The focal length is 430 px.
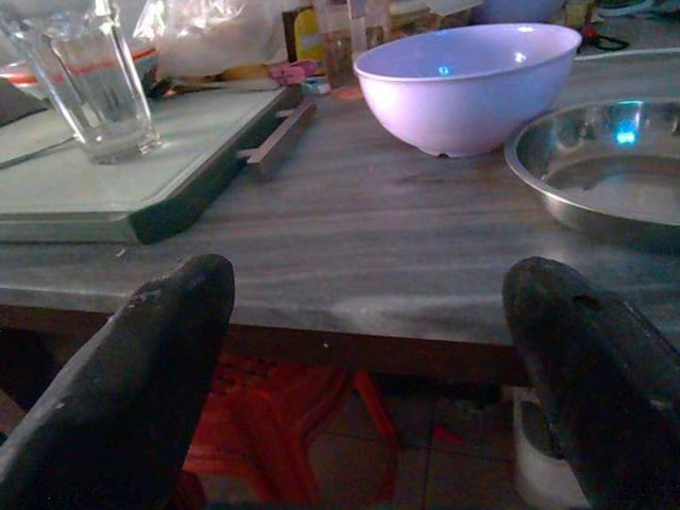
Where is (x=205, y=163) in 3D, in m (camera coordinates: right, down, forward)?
(-0.095, -0.062, 0.295)

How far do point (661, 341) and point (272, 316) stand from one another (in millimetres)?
155

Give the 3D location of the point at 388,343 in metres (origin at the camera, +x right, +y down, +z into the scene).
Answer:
(0.019, 0.038, 0.185)

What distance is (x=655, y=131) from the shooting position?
0.229 m

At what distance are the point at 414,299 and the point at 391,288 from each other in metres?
0.012

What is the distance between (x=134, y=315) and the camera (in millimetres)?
67

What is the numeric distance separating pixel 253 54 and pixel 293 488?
0.561m

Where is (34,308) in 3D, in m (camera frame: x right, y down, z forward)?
(-0.178, 0.031, 0.245)

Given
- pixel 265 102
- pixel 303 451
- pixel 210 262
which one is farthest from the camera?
pixel 303 451

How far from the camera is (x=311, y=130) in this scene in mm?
343

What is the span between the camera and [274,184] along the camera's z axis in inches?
10.98

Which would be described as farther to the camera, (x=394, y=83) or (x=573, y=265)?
(x=394, y=83)

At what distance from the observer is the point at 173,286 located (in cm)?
7.6

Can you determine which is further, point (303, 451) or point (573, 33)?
point (303, 451)

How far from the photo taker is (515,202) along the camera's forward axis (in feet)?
0.715

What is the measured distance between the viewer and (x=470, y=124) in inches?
9.91

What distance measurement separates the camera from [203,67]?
51.2cm

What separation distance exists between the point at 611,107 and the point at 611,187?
0.052 m

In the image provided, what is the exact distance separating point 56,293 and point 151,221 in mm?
63

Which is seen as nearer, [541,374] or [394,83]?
[541,374]

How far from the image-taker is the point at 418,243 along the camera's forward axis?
0.675ft

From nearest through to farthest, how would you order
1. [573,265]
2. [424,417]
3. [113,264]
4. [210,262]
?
[210,262] < [573,265] < [113,264] < [424,417]
